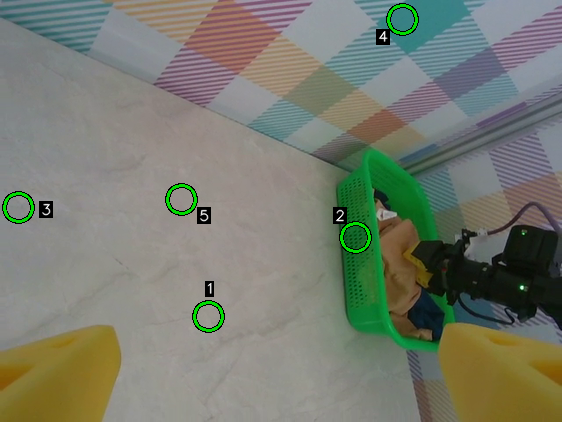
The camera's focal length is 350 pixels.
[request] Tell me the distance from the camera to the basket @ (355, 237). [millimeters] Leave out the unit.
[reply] 624
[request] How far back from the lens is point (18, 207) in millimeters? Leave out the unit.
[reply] 317
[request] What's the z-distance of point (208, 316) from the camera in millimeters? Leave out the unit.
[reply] 419
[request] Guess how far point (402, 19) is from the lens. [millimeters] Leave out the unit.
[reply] 439
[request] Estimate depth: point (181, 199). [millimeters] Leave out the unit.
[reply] 447
